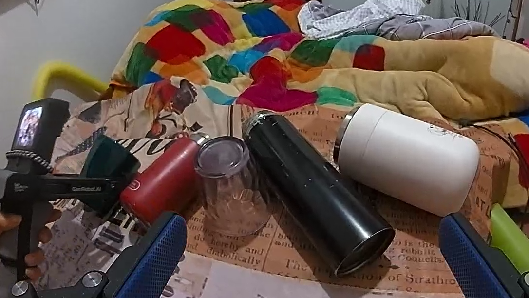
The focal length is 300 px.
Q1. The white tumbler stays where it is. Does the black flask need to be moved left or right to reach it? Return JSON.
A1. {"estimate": "right"}

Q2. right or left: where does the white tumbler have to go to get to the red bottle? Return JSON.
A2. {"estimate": "left"}

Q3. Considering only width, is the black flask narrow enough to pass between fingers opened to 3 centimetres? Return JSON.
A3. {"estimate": false}

